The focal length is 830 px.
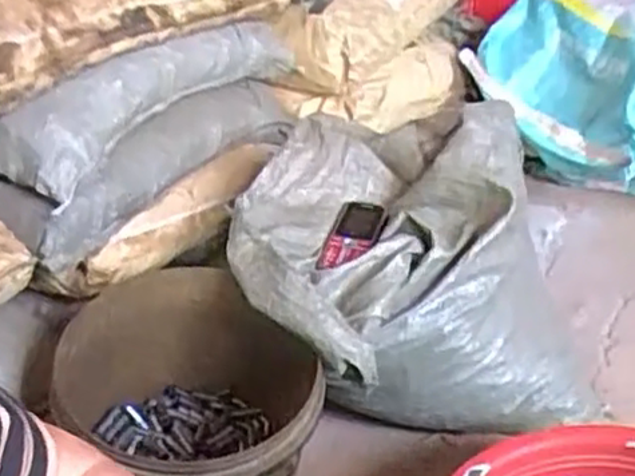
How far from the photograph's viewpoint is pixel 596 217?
148.5cm

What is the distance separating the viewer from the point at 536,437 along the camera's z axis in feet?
2.926

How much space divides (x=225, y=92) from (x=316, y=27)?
19.0 centimetres

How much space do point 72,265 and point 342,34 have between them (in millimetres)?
550

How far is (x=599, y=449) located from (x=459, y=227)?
0.941ft

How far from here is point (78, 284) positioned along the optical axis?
3.165 feet

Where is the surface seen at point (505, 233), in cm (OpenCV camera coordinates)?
(21.0, -0.5, 92.5)

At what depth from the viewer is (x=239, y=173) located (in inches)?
46.09

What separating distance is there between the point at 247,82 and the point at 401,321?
46.2cm

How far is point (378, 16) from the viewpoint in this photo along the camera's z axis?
1271mm

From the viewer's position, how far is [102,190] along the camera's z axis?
3.046 ft

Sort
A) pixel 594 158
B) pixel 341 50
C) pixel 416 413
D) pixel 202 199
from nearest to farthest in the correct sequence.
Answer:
pixel 416 413 < pixel 202 199 < pixel 341 50 < pixel 594 158

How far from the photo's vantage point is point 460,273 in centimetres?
90.0

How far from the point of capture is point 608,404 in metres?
1.074

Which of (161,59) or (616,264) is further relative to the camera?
(616,264)

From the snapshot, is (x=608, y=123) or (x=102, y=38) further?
(x=608, y=123)

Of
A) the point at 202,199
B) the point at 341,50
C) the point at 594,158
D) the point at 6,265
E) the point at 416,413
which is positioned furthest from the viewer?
the point at 594,158

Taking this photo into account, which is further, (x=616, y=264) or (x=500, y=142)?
(x=616, y=264)

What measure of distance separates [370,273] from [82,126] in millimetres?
353

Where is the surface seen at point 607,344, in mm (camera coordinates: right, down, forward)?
(410, 150, 1173)

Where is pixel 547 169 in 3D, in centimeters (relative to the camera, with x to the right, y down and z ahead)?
(42.1, -12.6, 151.8)

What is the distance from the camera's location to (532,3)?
143.1cm

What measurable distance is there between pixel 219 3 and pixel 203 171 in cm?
21.6
